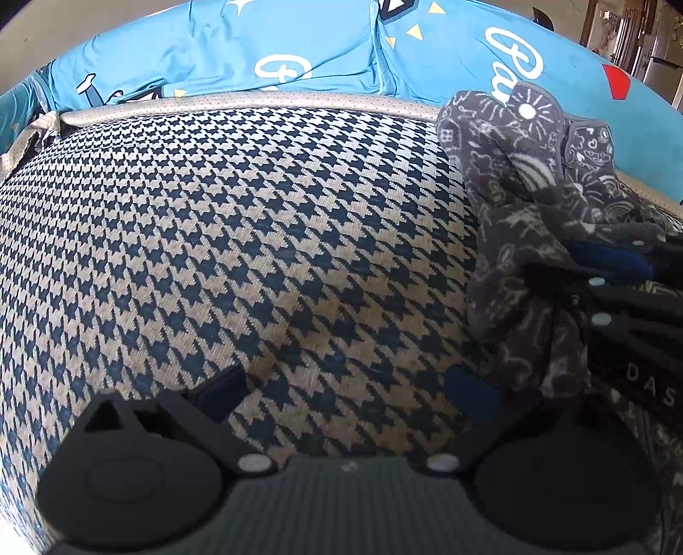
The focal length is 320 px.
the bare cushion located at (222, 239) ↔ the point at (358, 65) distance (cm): 28
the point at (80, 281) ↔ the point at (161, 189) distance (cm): 11
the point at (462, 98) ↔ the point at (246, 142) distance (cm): 21
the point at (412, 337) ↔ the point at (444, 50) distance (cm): 35
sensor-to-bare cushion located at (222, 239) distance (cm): 21
